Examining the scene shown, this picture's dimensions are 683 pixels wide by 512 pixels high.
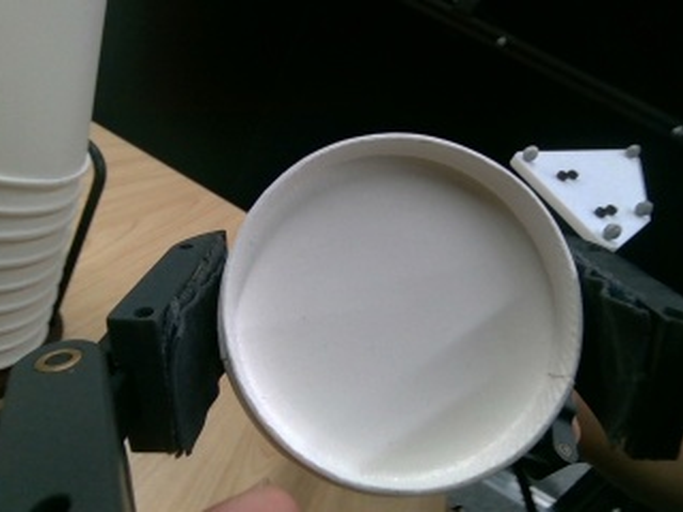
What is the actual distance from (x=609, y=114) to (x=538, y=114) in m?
0.156

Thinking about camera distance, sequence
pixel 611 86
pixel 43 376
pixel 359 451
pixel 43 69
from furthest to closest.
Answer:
1. pixel 611 86
2. pixel 43 69
3. pixel 359 451
4. pixel 43 376

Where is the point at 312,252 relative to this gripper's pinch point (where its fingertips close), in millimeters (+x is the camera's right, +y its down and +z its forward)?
(-14, -3, -19)

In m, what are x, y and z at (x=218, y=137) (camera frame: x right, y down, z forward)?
(-0.343, -0.331, 1.287)

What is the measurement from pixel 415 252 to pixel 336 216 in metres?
0.018

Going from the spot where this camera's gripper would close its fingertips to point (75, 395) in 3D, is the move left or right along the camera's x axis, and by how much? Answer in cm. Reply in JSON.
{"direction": "left", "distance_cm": 4.4}

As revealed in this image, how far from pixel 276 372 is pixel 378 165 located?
0.149 ft

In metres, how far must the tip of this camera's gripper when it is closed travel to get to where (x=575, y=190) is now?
0.114

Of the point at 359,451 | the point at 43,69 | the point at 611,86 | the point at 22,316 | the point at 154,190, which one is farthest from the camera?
the point at 611,86

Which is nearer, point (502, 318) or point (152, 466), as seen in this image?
point (502, 318)

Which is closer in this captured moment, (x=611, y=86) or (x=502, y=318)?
(x=502, y=318)

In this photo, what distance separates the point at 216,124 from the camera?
4.179 feet

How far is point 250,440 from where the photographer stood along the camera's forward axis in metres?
0.294

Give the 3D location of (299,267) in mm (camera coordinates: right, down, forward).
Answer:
(-8, 2, 92)

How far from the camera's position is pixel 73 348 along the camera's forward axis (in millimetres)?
70

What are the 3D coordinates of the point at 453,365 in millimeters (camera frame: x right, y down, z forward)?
(22, 21, 91)

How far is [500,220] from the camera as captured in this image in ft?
0.314

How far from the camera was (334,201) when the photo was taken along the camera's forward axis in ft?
0.308

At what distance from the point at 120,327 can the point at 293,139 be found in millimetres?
1231

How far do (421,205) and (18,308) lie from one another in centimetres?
22.8

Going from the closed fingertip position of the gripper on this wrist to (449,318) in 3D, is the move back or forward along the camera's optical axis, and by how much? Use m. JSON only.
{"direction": "back", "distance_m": 0.019}

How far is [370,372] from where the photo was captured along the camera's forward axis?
9.0 centimetres

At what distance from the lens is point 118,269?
376 millimetres

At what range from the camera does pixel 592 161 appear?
7.93 inches

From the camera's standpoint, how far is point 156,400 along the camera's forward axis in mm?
74

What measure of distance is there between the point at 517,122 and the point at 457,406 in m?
1.176

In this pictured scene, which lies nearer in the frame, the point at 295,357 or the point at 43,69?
the point at 295,357
